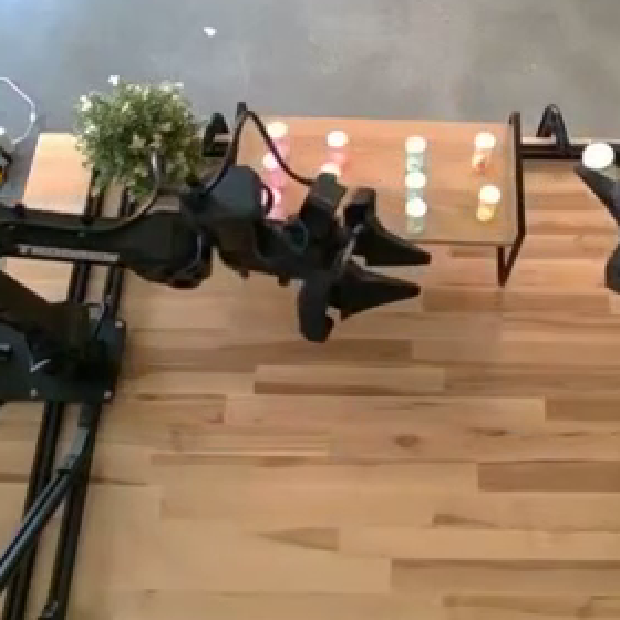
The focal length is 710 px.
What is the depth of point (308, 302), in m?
0.636
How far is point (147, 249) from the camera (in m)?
0.703
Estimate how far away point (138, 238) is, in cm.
70.7
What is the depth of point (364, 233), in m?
0.735
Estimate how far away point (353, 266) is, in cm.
67.3
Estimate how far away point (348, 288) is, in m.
0.683
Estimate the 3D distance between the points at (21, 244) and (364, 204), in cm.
33.5
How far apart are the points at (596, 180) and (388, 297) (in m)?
0.222
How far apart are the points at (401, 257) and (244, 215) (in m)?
0.173
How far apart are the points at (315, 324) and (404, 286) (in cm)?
9.4
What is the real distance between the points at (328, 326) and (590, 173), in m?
0.278
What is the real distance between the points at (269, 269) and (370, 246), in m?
0.108
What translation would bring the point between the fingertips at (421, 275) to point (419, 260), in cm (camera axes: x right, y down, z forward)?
-0.1, -1.5, 1.9
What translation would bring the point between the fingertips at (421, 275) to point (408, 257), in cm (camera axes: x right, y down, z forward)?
-1.2, -1.8, 2.2
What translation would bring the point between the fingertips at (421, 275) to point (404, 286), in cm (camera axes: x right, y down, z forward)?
-1.9, 1.0, -2.4
